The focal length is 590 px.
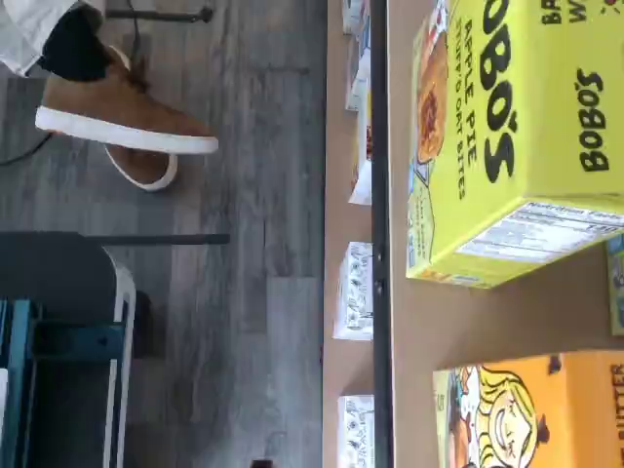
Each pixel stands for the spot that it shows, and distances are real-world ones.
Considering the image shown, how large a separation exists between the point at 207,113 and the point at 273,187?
0.650ft

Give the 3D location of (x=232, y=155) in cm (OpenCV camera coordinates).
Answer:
(-16.7, -17.0, 111.8)

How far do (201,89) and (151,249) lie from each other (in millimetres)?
330

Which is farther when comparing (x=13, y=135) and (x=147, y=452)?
(x=13, y=135)

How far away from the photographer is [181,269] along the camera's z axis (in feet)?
3.488

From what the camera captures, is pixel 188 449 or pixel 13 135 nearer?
pixel 188 449

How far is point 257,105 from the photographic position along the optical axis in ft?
3.778

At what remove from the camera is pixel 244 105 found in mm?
1149

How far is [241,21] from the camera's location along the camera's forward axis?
1.211 metres

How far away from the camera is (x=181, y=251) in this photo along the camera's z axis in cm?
107.1

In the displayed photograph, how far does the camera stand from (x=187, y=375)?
1022 millimetres

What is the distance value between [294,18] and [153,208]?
0.497 meters

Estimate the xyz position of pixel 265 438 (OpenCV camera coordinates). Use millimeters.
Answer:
(-93, 328, 1000)

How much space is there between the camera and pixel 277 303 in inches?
41.41

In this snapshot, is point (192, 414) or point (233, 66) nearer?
point (192, 414)

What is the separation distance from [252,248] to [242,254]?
0.022 m

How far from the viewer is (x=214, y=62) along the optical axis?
1.172 m

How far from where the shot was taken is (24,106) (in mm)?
1141

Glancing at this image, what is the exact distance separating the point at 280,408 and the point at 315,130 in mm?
524

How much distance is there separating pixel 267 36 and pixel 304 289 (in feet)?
1.742

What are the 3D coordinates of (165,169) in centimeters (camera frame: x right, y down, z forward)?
(-27.7, -13.5, 105.2)
